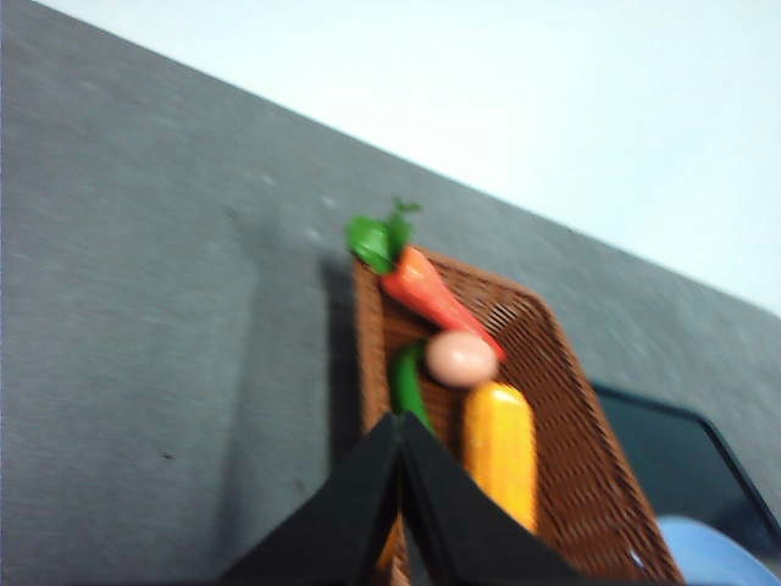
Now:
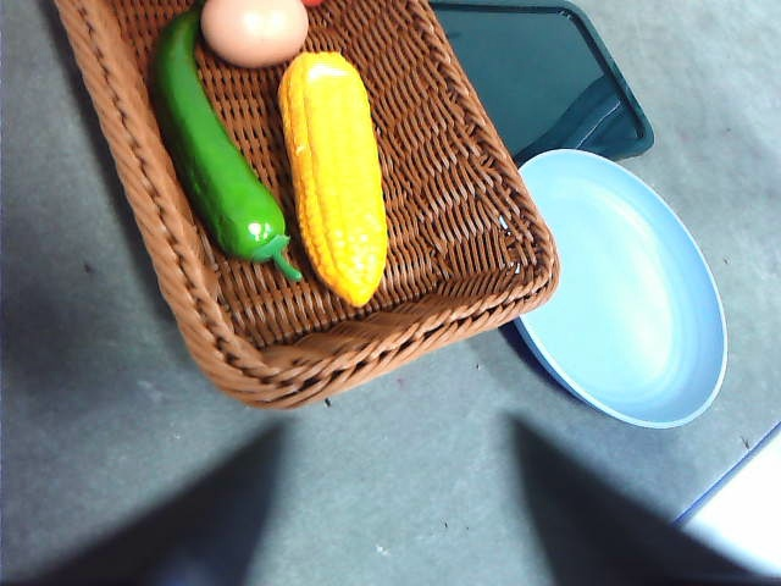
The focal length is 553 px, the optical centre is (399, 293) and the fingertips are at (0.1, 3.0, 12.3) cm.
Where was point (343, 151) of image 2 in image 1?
[511, 453]
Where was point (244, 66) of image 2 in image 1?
[444, 384]
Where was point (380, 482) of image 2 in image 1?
out of view
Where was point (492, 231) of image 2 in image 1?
[626, 566]
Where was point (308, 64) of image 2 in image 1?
[493, 389]
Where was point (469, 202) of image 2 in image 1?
[605, 533]
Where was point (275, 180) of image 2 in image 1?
[453, 460]
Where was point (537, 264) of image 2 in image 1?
out of view
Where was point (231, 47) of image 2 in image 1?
[439, 369]
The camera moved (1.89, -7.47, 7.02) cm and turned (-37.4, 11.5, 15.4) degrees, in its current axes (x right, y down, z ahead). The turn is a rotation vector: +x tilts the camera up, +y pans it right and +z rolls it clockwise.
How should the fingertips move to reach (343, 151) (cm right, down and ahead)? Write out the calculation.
In image 1: (511, 453)
Lens distortion: small
Corrected for the turn = (511, 453) rotated by (37.4, -11.5, -15.4) degrees = (386, 60)
Parallax in y = 60 − 151 = -91 px
Pixels from centre = 60 − 293 = -233 px
Depth = (focal length × move down − pixels from centre × move ahead) / parallax = (553 × (-7.47) − (-233) × 7.02) / (-91) = (-4130.91 − (-1635.66)) / (-91) = -2495.25 / (-91) = 27.4 cm
Right of the camera = (x − centre x) × depth / focal length = (343 − 399) × 27.4 / 553 = -2.8 cm
Down from the camera = (y − centre y) × depth / focal length = (151 − 293) × 27.4 / 553 = -7.0 cm
From the fingertips = (right, down, depth) − fingertips = (-2.8, -7.0, 27.4) − (0.1, 3.0, 12.3) = (-2.9, -10.0, 15.1) cm
Is that point where the fingertips would close? no
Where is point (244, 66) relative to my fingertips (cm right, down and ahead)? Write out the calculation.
In image 1: (444, 384)
Lens distortion: small
Corrected for the turn = (444, 384) rotated by (37.4, -11.5, -15.4) degrees = (299, 0)
Parallax in y = 0 − 66 = -66 px
Pixels from centre = 0 − 293 = -293 px
Depth = (focal length × move down − pixels from centre × move ahead) / parallax = (553 × (-7.47) − (-293) × 7.02) / (-66) = (-4130.91 − (-2056.86)) / (-66) = -2074.05 / (-66) = 31.4 cm
Right of the camera = (x − centre x) × depth / focal length = (244 − 399) × 31.4 / 553 = -8.8 cm
Down from the camera = (y − centre y) × depth / focal length = (66 − 293) × 31.4 / 553 = -12.9 cm
From the fingertips = (right, down, depth) − fingertips = (-8.8, -12.9, 31.4) − (0.1, 3.0, 12.3) = (-8.9, -15.9, 19.1) cm
Is that point where the fingertips would close? no
